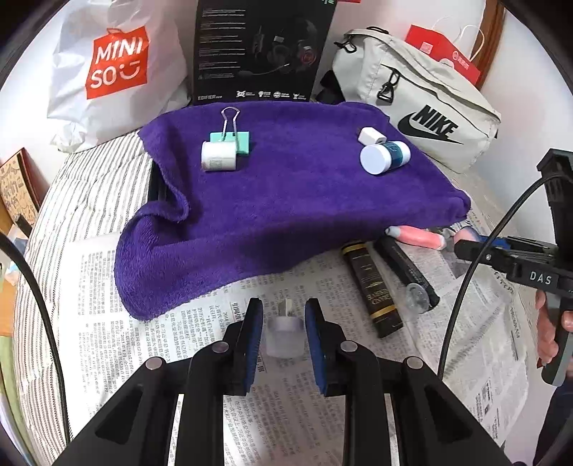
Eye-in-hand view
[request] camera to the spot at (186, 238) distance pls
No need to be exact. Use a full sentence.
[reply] The camera is separated from the spot at (186, 238) by 15 centimeters.
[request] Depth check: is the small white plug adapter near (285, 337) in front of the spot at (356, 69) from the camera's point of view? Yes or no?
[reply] Yes.
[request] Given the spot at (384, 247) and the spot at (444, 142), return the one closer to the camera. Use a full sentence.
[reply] In this photo, of the spot at (384, 247) and the spot at (444, 142), the one closer to the camera is the spot at (384, 247).
